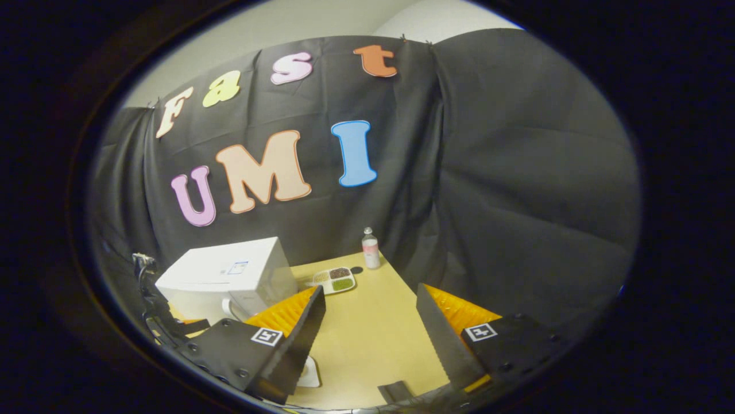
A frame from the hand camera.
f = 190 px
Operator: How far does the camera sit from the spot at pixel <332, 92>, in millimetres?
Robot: 597
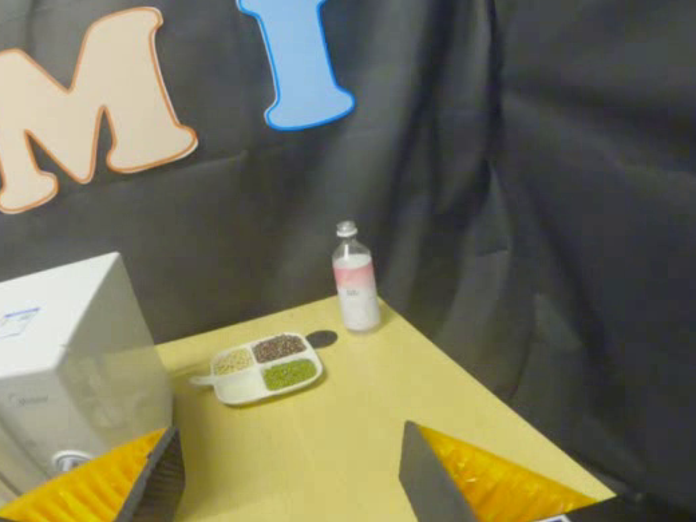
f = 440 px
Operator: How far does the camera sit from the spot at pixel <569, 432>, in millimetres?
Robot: 817
